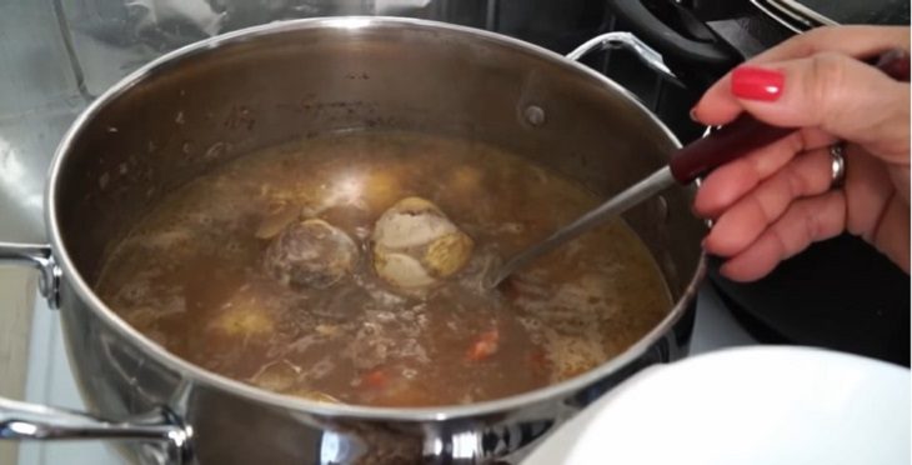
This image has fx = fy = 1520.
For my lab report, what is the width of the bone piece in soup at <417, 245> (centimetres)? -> 4.2
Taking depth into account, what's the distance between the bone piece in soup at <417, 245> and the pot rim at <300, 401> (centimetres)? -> 19.2
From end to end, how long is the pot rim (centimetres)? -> 23.1
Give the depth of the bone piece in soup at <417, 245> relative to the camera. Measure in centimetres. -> 70.1
